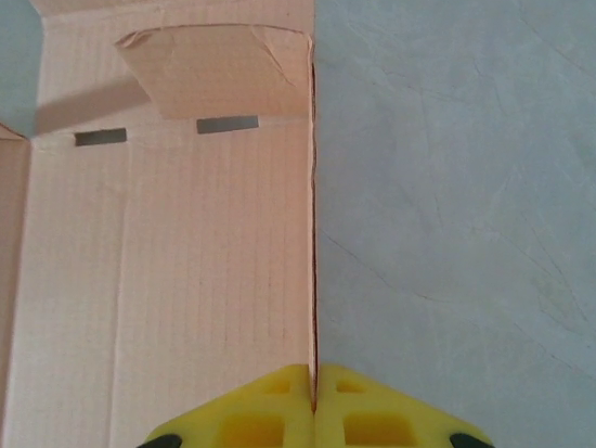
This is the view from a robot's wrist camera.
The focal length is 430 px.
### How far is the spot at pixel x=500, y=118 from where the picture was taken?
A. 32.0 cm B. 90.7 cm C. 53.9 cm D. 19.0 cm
D

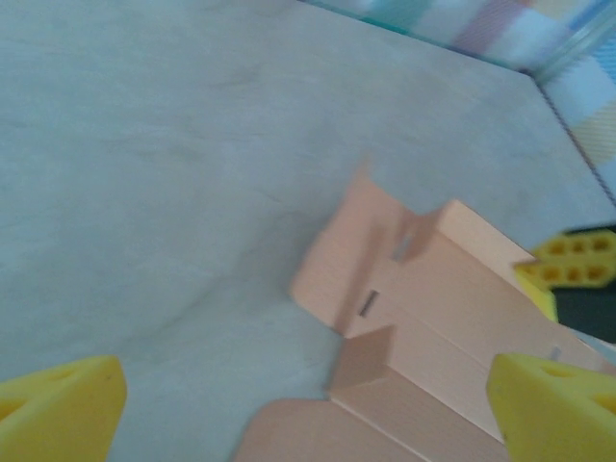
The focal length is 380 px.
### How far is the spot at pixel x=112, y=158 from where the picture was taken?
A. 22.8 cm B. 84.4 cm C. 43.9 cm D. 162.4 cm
A

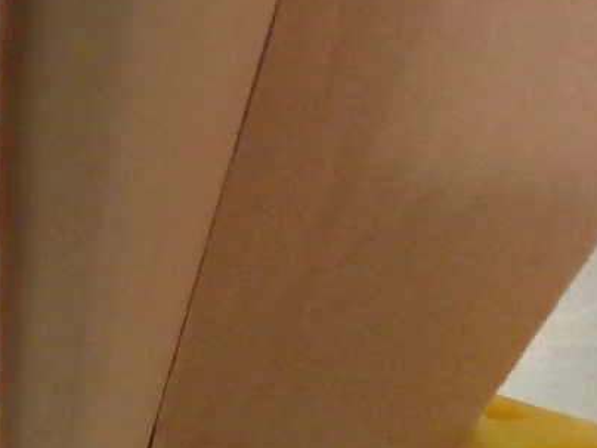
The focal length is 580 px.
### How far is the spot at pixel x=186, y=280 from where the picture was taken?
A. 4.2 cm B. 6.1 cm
B

